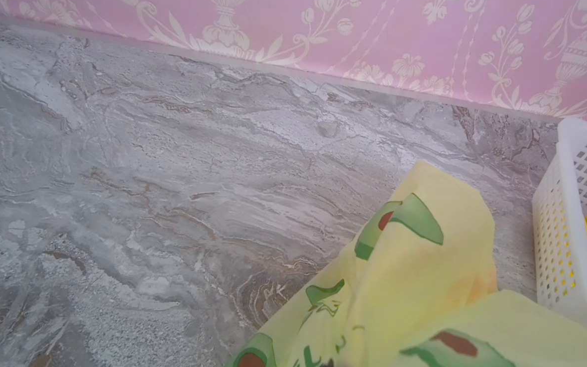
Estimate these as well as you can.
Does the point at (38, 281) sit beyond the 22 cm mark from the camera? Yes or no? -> Yes
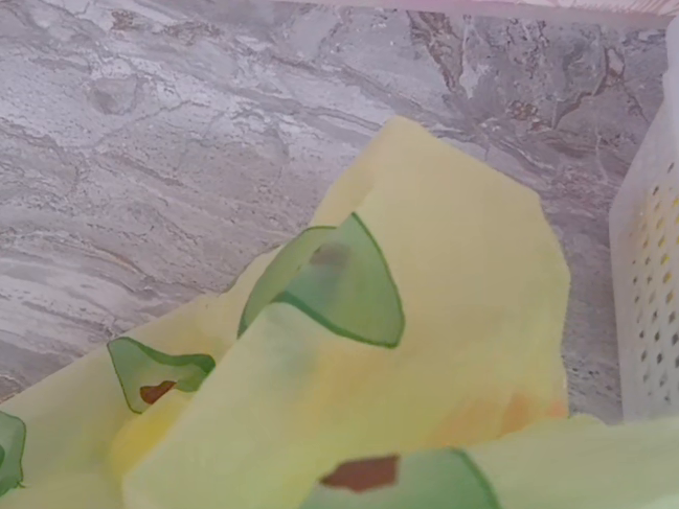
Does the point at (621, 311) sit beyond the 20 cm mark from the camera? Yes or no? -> Yes
